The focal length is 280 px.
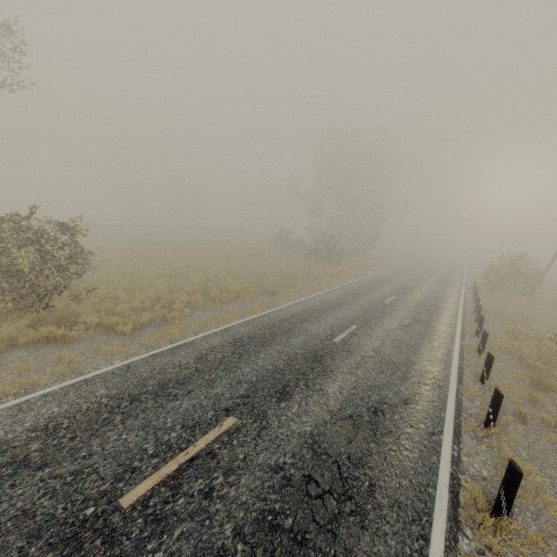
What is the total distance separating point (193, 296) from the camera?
12.8 meters

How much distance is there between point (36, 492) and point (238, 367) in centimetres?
432

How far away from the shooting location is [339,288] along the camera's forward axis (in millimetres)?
18766

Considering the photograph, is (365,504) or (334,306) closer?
(365,504)

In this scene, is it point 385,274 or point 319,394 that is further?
point 385,274

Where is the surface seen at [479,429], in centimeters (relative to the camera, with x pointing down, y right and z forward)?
(345, 458, 636)

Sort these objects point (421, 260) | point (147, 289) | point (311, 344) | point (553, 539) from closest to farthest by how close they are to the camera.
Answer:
point (553, 539) < point (311, 344) < point (147, 289) < point (421, 260)

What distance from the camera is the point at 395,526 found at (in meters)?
3.98

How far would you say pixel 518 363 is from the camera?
34.4 feet

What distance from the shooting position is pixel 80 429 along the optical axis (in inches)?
195

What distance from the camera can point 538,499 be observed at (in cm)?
486

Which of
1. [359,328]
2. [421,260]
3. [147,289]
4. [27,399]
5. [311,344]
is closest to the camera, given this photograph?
[27,399]

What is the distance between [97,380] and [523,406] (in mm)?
11085

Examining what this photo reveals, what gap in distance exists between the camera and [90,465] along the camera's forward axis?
4277mm

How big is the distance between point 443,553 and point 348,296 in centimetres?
1330

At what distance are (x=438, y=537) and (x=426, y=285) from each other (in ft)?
72.4

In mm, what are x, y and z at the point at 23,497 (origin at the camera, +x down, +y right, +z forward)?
(2927, -3405, 3725)

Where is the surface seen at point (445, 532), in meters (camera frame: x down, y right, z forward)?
(3.67, 2.41, 4.03)

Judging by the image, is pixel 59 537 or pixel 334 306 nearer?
pixel 59 537
